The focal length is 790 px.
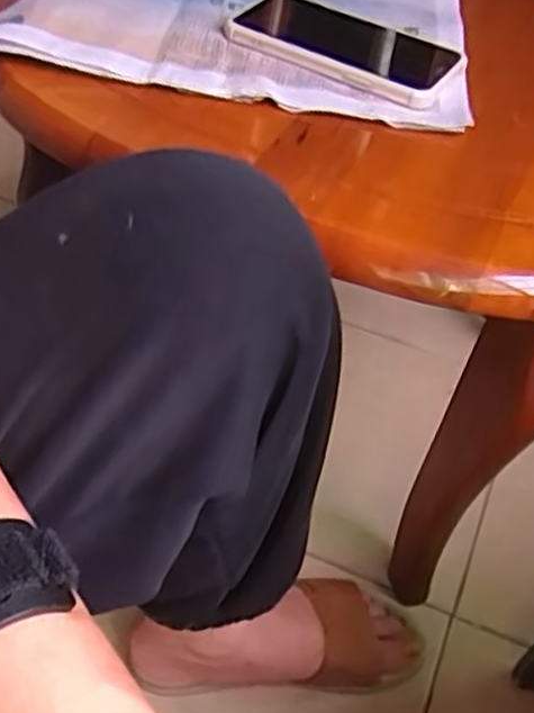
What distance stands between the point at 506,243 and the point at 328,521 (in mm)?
404

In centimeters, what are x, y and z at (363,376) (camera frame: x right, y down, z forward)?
(11.2, 2.6, 91.7)

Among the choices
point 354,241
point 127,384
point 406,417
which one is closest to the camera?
point 127,384

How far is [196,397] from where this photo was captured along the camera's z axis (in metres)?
0.273

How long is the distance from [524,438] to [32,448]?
0.319 m

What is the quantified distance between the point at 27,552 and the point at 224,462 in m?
0.079

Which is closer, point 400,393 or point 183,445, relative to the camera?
point 183,445

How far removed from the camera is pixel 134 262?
10.35 inches

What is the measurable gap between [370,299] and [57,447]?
69.4cm

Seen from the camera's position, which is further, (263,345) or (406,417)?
(406,417)

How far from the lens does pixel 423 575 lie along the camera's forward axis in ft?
2.180

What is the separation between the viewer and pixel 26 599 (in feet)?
0.742

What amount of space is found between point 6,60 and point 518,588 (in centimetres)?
61.0

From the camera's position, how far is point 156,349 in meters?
0.266

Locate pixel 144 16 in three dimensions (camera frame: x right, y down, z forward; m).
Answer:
(-0.082, -0.223, 0.532)

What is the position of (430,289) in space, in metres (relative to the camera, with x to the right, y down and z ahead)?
(0.081, -0.032, 0.399)

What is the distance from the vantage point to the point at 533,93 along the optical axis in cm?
56.7

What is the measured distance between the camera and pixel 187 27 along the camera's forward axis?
538 mm

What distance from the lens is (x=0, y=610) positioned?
22.2 centimetres

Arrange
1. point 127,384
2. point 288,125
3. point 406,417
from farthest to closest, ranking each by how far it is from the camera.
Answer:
point 406,417 > point 288,125 > point 127,384

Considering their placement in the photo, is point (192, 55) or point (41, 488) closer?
point (41, 488)

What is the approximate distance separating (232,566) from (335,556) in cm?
36.0

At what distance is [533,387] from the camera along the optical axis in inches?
17.66
